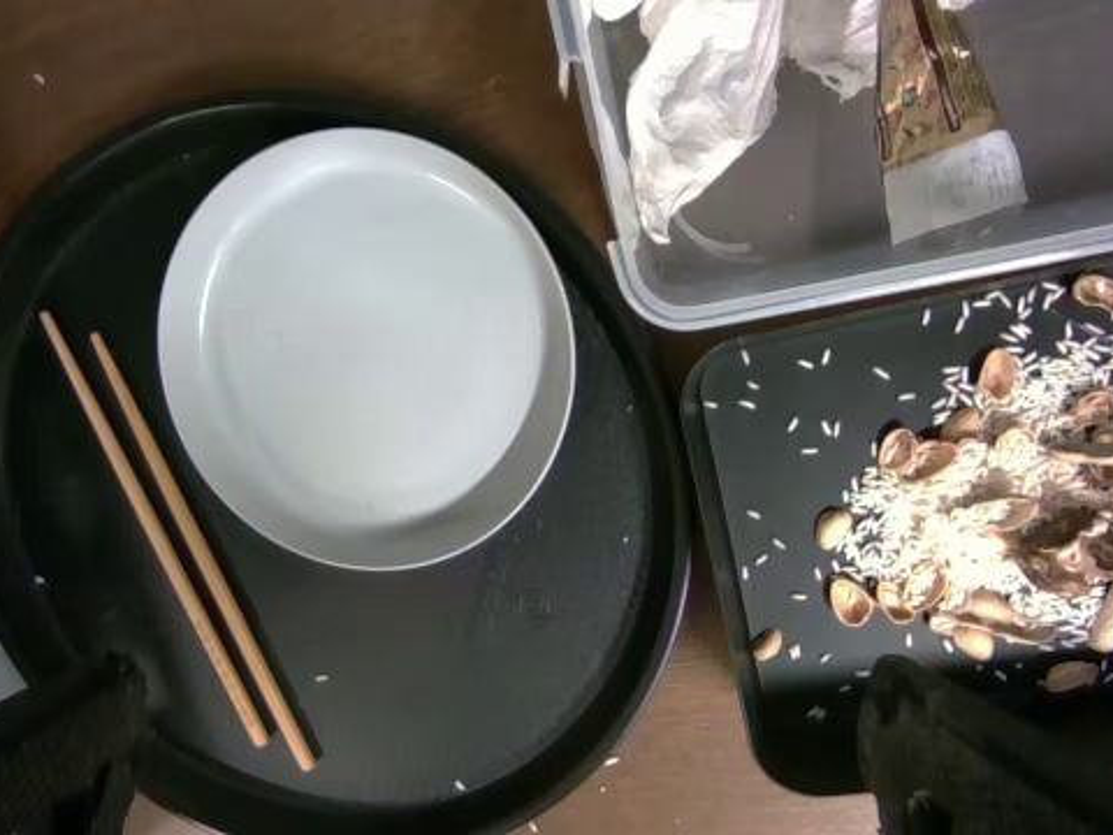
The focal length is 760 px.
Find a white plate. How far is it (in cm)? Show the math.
Location: (369, 349)
Endpoints: (366, 128), (366, 569)
Apparent span = 569 - 128 = 441 px
Real span ≈ 19.1 cm
Distance = focal length × real span / apparent span = 760 × 19.1 / 441 = 32.9 cm
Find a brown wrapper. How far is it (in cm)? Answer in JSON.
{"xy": [935, 105], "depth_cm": 21.8}
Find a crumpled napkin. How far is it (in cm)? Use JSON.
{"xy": [703, 93], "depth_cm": 27.5}
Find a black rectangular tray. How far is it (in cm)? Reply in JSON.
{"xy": [747, 465], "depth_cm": 31.5}
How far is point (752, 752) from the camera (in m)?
0.309
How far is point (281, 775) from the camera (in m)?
0.388
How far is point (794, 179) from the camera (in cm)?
28.8
